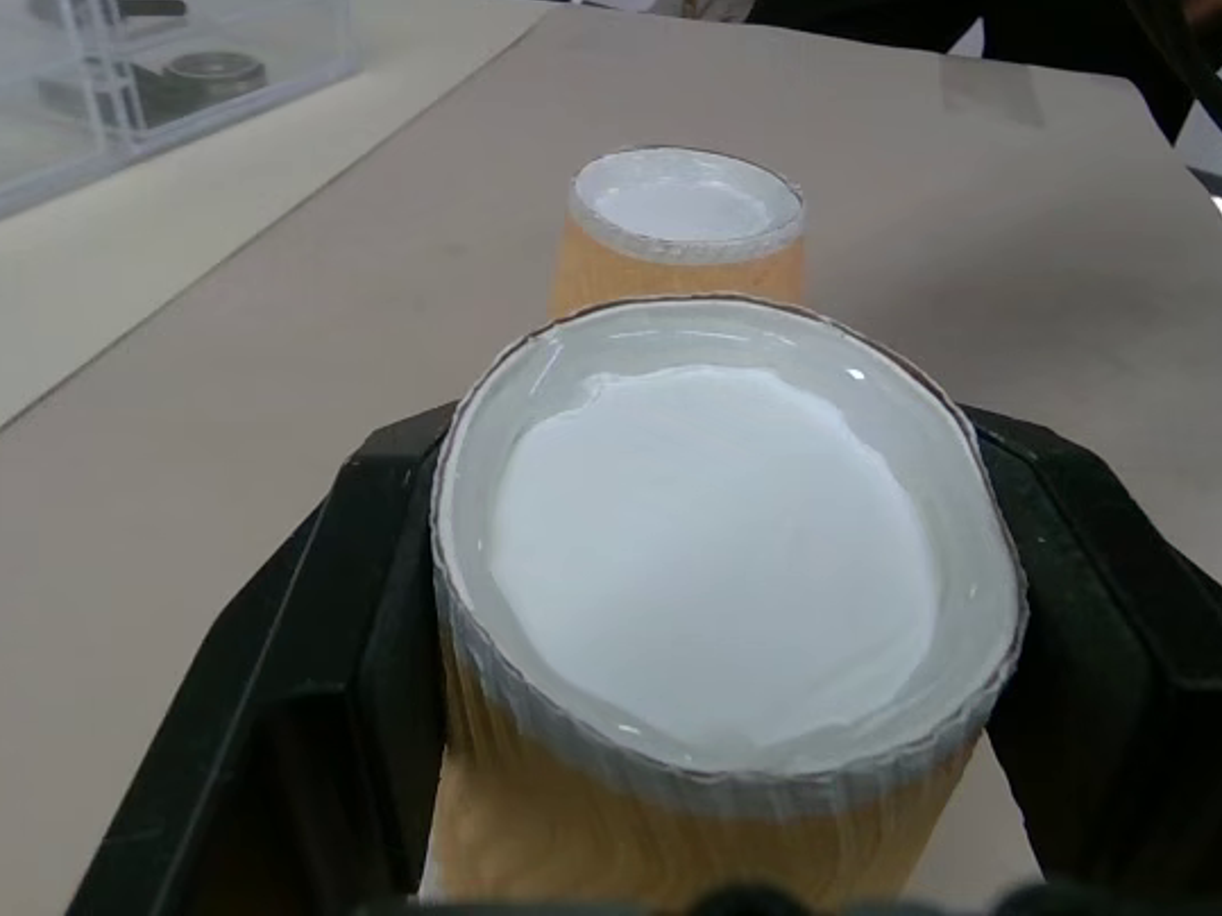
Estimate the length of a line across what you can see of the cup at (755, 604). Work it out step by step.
True size ≈ 4.4 cm
Edge pixels: (438, 604), (1023, 604)
Size in pixels = 1023 − 438 = 585 px
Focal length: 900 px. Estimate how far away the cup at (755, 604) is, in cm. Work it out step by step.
Distance = focal length × true size ÷ size in pixels = 900 × 4.4 ÷ 585 = 6.8 cm
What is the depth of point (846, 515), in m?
0.08
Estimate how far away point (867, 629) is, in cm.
6.9
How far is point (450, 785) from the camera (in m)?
0.08
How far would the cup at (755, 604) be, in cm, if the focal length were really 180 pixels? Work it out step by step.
Distance = focal length × true size ÷ size in pixels = 180 × 4.4 ÷ 585 = 1.4 cm
